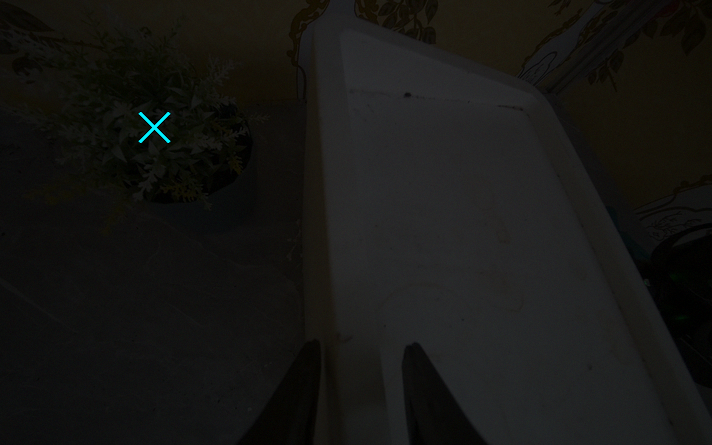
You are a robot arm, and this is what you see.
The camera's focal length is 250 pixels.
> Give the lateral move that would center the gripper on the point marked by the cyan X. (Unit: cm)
15.5 cm to the left
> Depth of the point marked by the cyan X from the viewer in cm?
approx. 18.8 cm
